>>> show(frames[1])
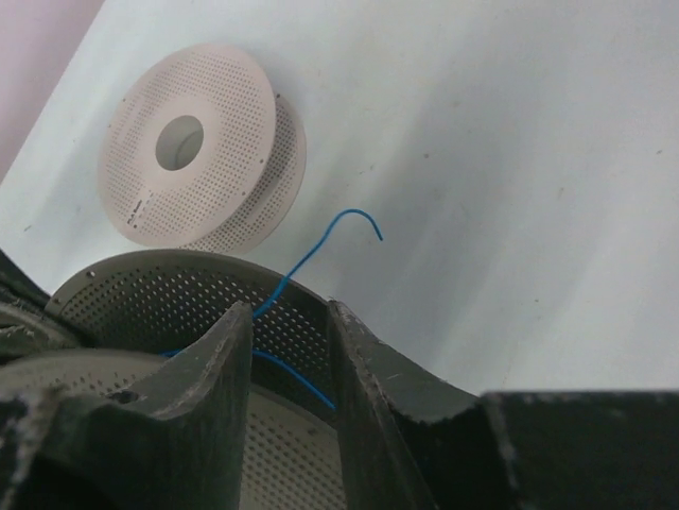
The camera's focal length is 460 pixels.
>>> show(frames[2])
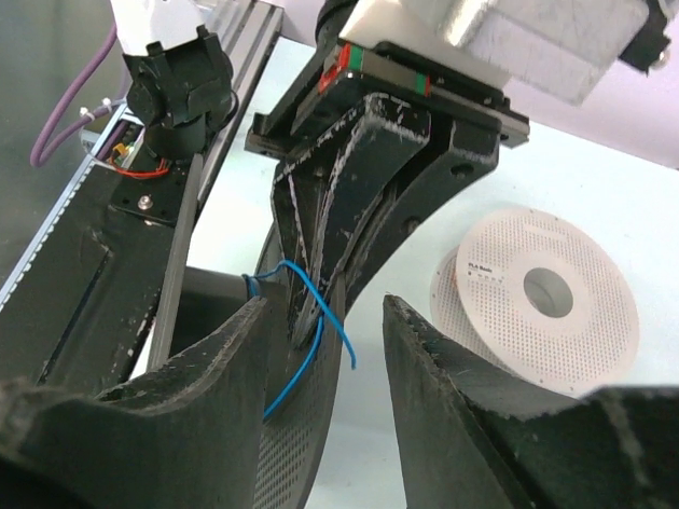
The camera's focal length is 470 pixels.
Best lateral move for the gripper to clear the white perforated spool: left.
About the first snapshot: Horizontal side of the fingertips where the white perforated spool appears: left
